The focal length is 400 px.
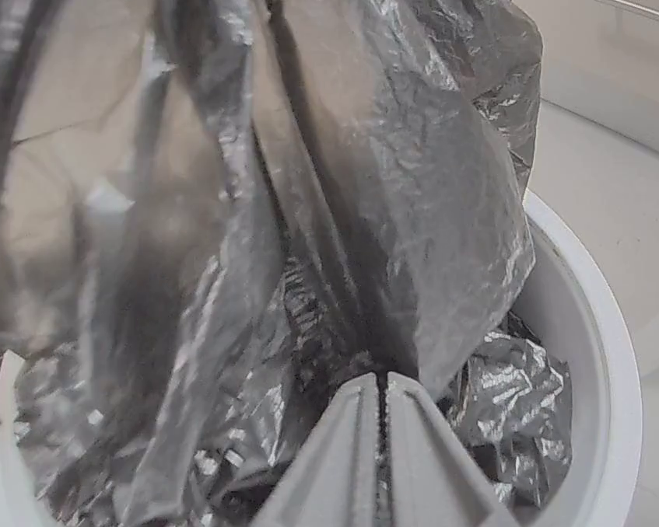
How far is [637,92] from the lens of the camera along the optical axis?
40.1 cm

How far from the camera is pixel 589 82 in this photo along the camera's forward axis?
0.46 metres

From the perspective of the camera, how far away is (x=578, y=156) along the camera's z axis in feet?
1.60

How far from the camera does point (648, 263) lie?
0.39m

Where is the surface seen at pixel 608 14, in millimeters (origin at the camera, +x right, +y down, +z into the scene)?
(336, -286, 353)

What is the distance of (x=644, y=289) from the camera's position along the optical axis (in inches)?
14.80

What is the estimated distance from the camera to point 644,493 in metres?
0.28

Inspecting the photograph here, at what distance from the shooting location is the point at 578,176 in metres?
0.47

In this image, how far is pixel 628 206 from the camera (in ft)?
1.43

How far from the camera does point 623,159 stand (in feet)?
1.57
